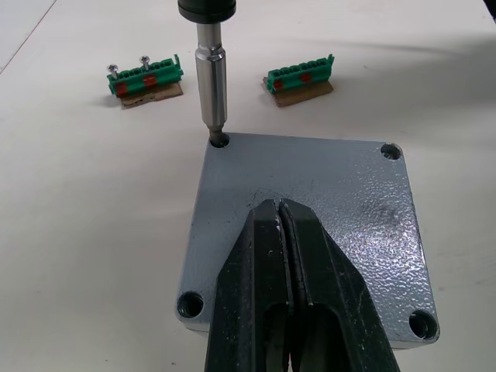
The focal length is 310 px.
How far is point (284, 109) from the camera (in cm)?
21.2
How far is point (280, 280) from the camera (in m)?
0.062
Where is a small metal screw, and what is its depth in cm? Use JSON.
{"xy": [145, 58], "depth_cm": 19.7}
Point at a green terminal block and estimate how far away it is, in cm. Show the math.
Position in the image: (293, 77)
Edges: (266, 84), (331, 66)
Span in pixels = √((331 - 266)² + (84 - 66)²) = 67 px
Real span ≈ 4.7 cm
Distance = focal length · real span / span in pixels = 310 · 4.7 / 67 = 21.7 cm
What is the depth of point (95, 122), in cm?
20.2
